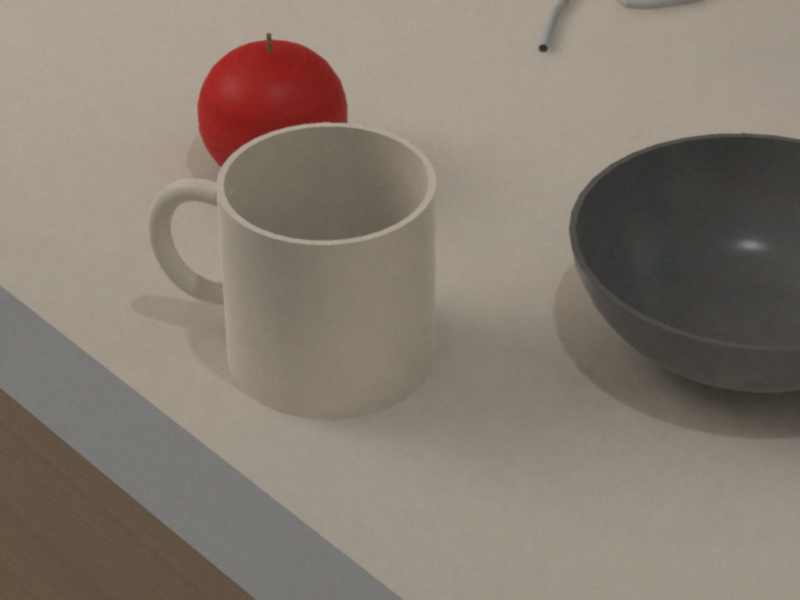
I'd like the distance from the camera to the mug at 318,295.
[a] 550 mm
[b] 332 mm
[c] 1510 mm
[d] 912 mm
d
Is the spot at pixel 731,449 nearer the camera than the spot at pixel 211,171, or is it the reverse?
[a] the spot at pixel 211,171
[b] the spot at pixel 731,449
b
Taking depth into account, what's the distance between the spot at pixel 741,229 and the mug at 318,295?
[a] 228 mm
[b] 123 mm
a
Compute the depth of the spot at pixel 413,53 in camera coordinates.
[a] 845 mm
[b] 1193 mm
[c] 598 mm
b
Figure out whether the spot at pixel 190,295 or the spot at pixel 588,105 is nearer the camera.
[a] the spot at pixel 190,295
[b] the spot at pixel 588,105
a
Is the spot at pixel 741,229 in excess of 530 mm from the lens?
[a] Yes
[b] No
a
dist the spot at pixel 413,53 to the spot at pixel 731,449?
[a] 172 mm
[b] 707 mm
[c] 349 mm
c
